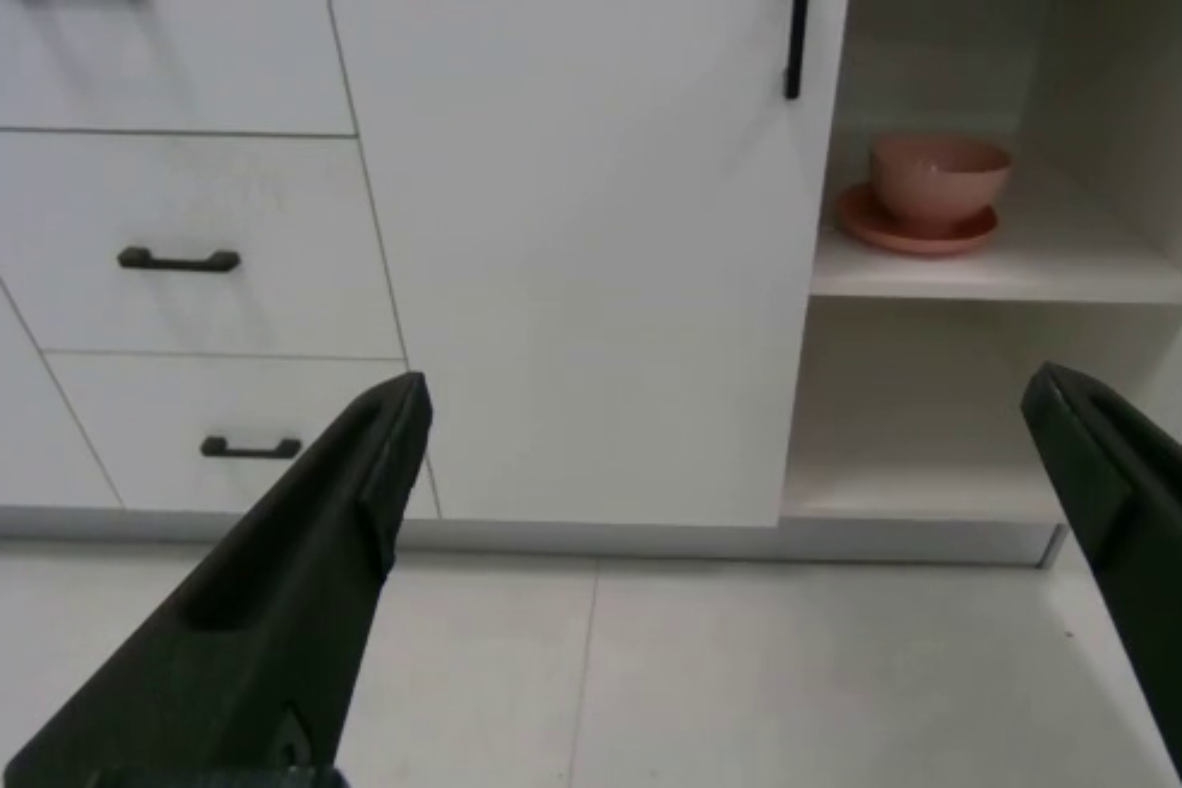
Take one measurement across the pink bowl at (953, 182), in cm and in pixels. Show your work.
True size ≈ 12.9 cm
Opposite edges: (873, 182), (1005, 182)
Apparent size = 1005 − 873 = 132 px
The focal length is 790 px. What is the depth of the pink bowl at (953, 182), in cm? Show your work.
Distance from the camera = focal length × true size / apparent size = 790 × 12.9 / 132 = 77.2 cm
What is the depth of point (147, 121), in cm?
66.4
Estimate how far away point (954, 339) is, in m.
1.150
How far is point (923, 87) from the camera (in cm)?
112.0
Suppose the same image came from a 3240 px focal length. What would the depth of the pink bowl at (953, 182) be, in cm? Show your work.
Distance from the camera = focal length × true size / apparent size = 3240 × 12.9 / 132 = 316.6 cm
